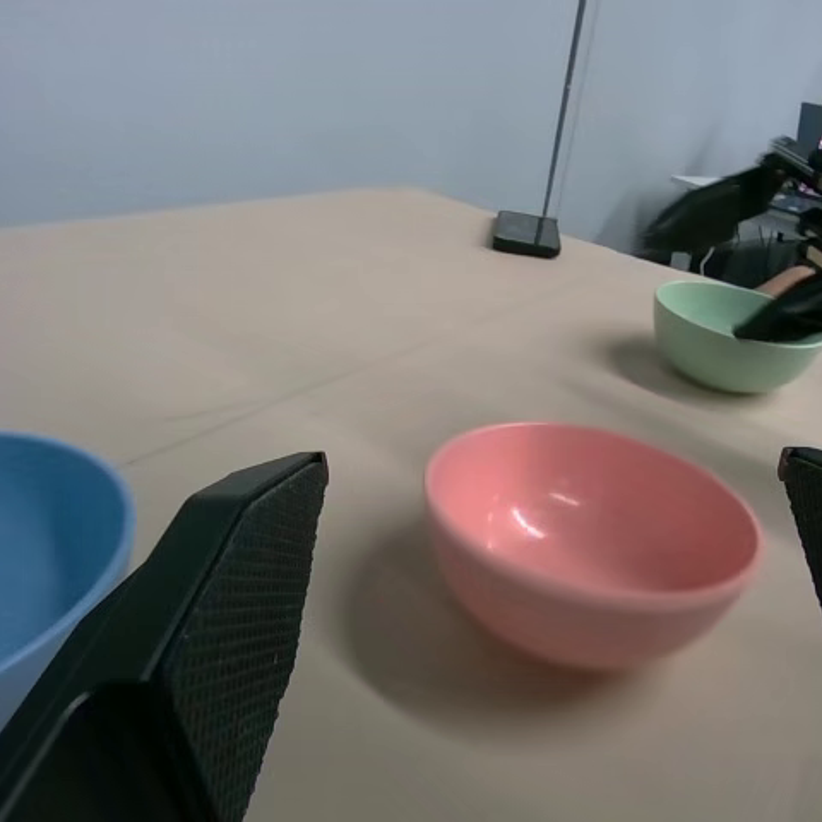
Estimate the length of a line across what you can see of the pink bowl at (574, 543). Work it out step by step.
Physical size ≈ 11.7 cm
Edges: (425, 484), (731, 606)
Apparent size = √((731 - 425)² + (606 - 484)²) = 329 px
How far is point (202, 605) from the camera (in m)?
0.06
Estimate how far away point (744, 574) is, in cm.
22.9
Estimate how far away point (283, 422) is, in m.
0.38
